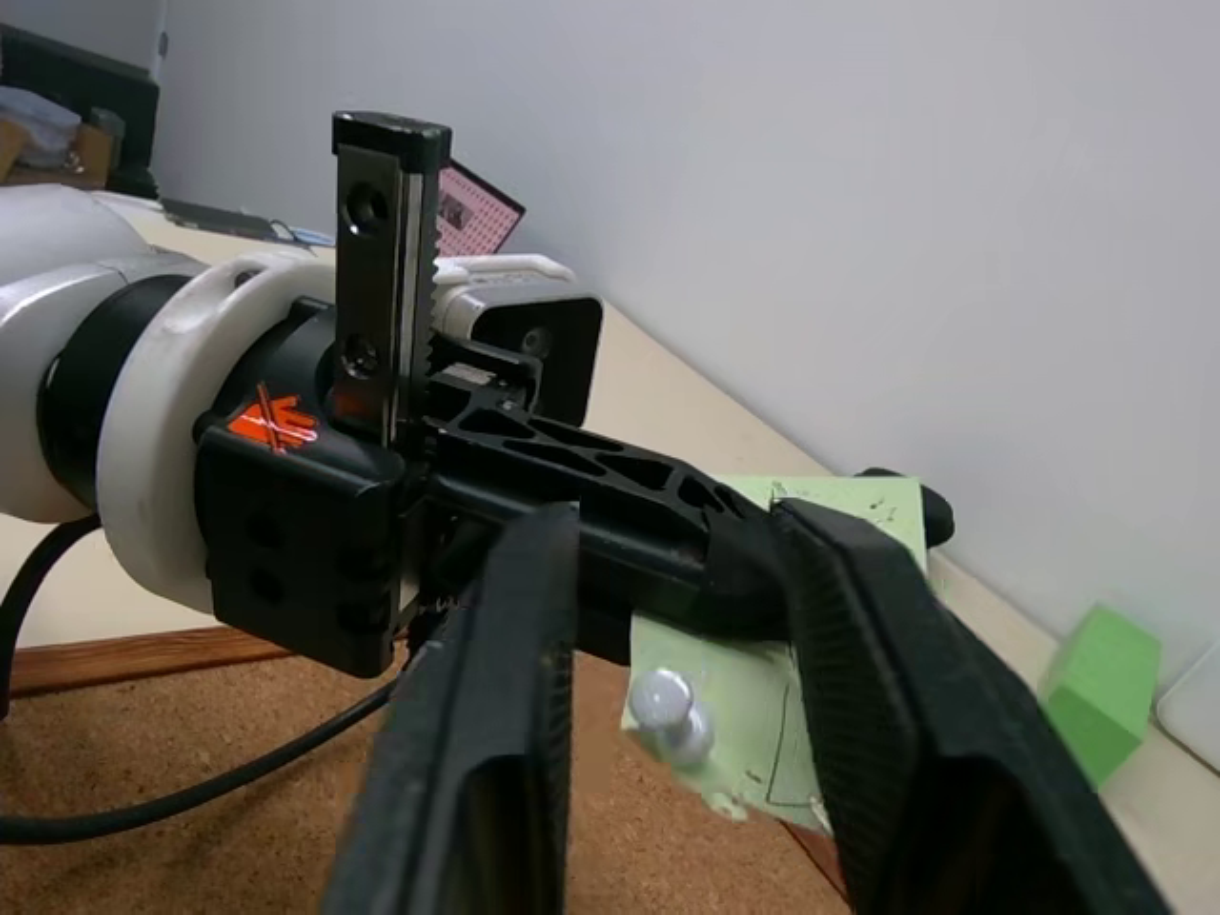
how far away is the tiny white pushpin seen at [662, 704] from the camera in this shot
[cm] 11.0 cm.
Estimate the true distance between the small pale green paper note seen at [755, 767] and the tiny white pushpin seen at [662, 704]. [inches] 0.6 in.
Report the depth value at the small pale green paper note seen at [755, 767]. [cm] 10.9 cm.
